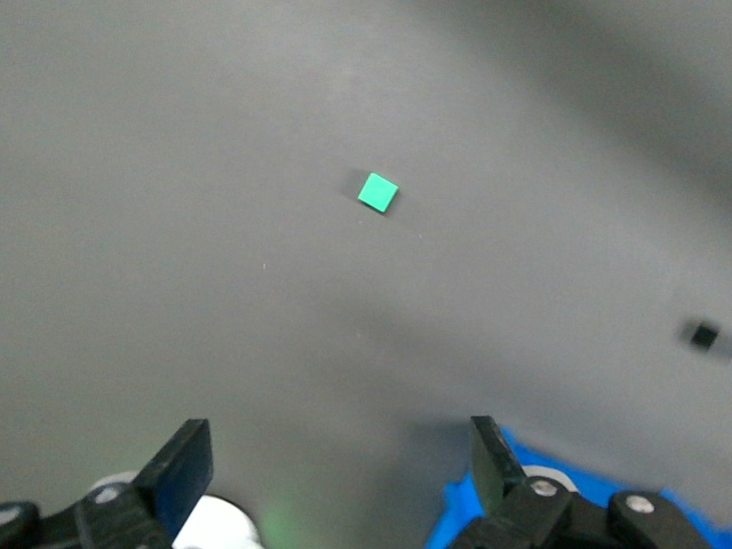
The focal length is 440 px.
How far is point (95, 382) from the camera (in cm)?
64.3
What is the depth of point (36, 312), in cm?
61.9
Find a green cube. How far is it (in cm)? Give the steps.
Location: (378, 193)
Edge pixels: (364, 184), (391, 200)
Span in the image = √((391 − 364)² + (200 − 184)²) = 31 px
Real span ≈ 3.9 cm
Distance from the camera = focal length × real span / span in the image = 440 × 3.9 / 31 = 55.4 cm
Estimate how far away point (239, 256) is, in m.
0.59
